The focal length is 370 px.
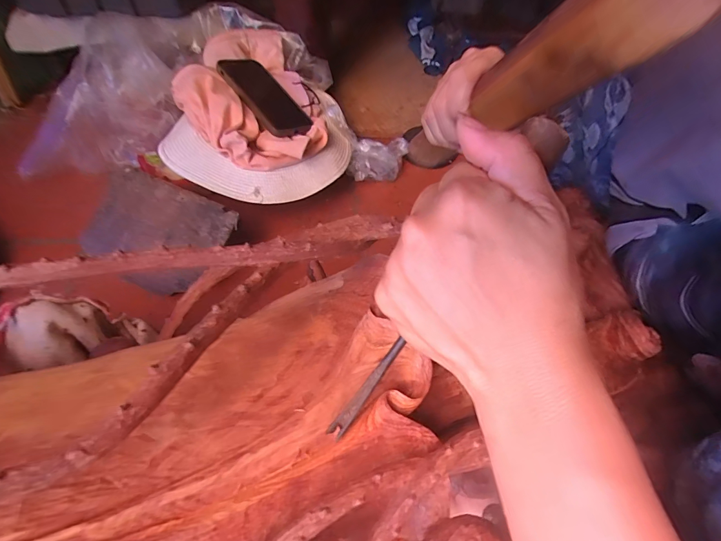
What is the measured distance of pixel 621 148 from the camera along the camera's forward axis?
0.831 ft

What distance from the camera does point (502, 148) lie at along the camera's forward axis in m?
0.151

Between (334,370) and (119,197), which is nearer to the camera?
(334,370)

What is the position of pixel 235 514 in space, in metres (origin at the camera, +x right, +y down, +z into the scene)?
(-0.056, 0.108, 0.166)

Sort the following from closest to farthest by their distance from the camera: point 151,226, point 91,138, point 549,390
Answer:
point 549,390 → point 151,226 → point 91,138

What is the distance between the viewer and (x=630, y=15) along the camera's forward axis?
0.153 meters

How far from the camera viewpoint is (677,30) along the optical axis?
148 mm

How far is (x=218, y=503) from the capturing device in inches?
6.51

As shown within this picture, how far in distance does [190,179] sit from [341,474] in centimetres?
45.9

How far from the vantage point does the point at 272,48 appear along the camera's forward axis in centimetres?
63.5

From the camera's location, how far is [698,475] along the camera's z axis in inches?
6.03

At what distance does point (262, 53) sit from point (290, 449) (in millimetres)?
653

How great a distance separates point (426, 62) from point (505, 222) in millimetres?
921

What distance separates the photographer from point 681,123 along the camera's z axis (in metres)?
0.213

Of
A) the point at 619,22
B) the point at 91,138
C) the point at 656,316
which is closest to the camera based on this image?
the point at 619,22

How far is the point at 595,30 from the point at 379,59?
84.0cm

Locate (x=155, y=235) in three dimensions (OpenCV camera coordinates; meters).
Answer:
(-0.271, -0.046, 0.493)

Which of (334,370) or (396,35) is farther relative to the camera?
(396,35)

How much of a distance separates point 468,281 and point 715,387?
215 mm

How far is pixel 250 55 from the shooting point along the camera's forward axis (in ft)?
2.069

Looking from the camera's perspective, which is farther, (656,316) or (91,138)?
(91,138)

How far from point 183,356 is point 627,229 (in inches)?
11.33

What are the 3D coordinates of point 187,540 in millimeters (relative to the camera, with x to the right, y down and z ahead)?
(-72, 112, 156)
